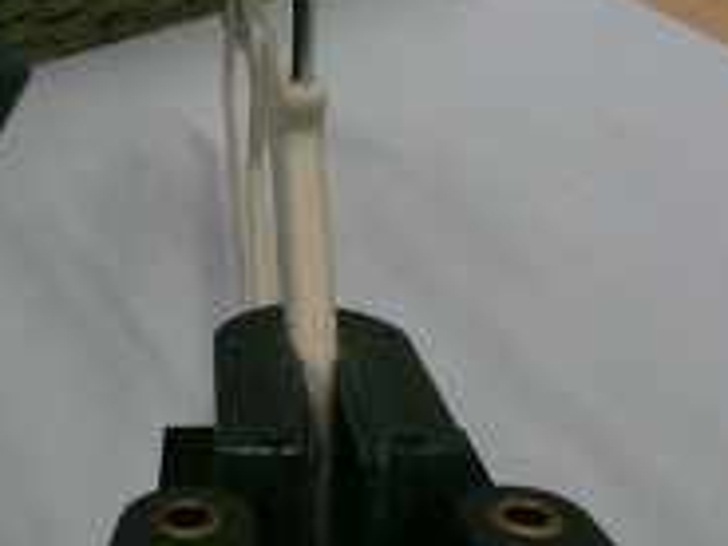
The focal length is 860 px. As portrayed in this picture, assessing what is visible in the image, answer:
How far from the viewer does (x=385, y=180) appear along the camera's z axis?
0.344 meters

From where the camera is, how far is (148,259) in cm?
29.9

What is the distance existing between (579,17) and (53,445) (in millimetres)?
336

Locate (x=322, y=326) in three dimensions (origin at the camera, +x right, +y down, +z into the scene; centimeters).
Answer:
(-0.5, 0.6, 9.9)

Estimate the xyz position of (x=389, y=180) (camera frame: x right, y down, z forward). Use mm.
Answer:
(9, -36, 345)

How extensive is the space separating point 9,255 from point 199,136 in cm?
9.8

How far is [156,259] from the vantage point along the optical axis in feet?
0.981

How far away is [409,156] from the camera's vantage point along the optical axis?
35.6 cm

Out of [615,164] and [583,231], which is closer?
[583,231]

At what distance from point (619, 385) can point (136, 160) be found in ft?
0.646

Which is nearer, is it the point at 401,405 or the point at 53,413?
the point at 401,405

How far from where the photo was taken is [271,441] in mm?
80

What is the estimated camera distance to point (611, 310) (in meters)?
0.302

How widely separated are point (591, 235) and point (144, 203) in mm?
165

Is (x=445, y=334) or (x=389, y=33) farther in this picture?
(x=389, y=33)

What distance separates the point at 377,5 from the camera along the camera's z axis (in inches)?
17.64

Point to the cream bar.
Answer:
(302, 211)

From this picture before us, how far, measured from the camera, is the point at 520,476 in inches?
9.81
